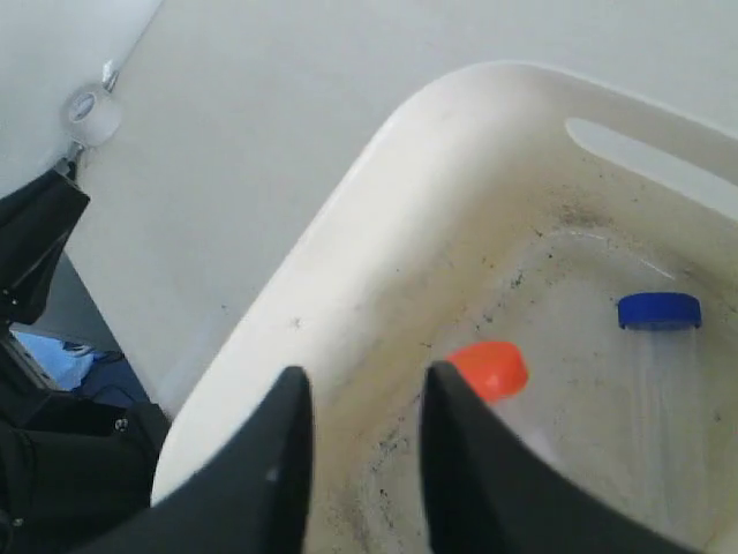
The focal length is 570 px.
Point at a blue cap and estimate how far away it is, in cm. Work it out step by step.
Location: (657, 309)
Edge pixels: (659, 292), (659, 330)
Size in pixels = 330 - 292 = 38 px
Physical size ~ 1.9 cm
Depth = focal length * physical size / size in pixels = 570 * 1.9 / 38 = 28.5 cm
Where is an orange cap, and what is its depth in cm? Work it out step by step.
Location: (490, 369)
Edge pixels: (478, 341), (500, 398)
Size in pixels = sqrt((500 - 478)**2 + (398 - 341)**2) = 61 px
Physical size ~ 3.3 cm
Depth = focal length * physical size / size in pixels = 570 * 3.3 / 61 = 30.8 cm
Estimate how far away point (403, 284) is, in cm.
29.4
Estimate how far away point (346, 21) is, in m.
0.491
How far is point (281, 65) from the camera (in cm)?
51.8
